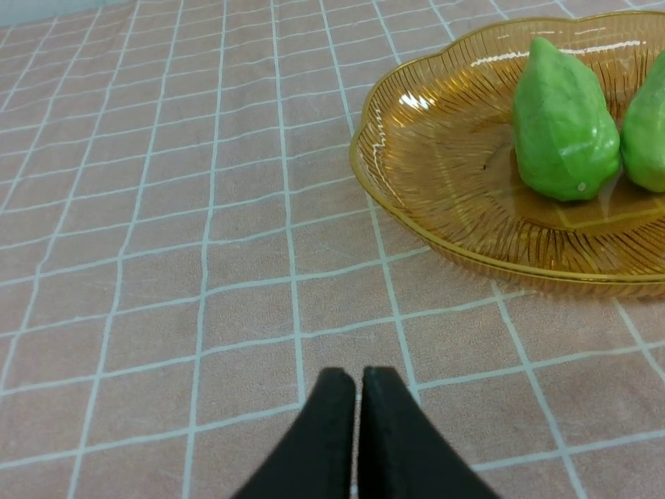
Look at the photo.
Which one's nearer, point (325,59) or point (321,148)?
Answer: Point (321,148).
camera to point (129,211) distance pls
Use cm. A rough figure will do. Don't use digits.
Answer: Thirty-nine centimetres.
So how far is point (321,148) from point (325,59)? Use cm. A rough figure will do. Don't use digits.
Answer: Thirteen centimetres.
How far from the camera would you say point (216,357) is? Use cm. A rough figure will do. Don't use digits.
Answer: Twenty-eight centimetres.
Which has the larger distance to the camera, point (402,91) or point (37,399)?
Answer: Point (402,91).
